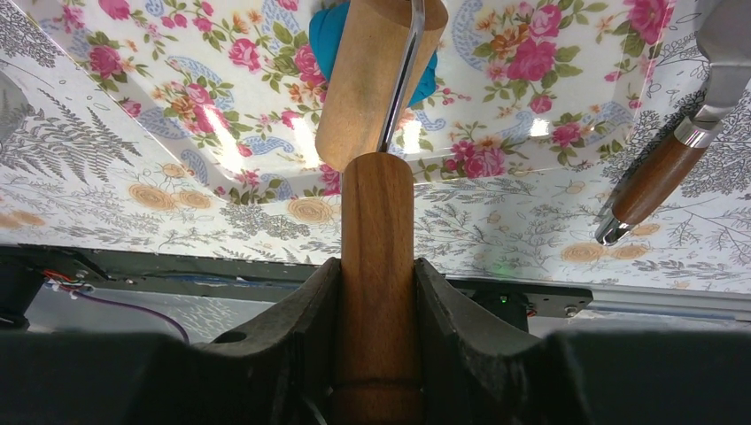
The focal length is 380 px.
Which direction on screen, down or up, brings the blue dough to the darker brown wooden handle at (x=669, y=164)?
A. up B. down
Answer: B. down
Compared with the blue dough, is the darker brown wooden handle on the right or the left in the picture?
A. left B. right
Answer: B. right
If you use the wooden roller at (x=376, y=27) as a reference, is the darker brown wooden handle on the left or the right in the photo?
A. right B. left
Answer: A. right
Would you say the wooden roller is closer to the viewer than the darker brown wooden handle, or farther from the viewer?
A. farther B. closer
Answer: B. closer
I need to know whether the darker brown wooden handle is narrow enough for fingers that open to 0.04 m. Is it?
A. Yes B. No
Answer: A. Yes
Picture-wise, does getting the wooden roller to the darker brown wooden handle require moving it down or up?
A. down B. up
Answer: A. down
